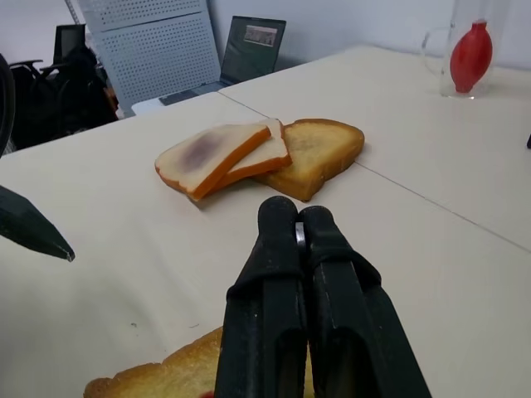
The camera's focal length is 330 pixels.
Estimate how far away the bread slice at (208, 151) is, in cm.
37.0
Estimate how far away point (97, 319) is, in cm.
22.9
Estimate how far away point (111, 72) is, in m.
1.268
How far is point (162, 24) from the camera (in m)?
1.262
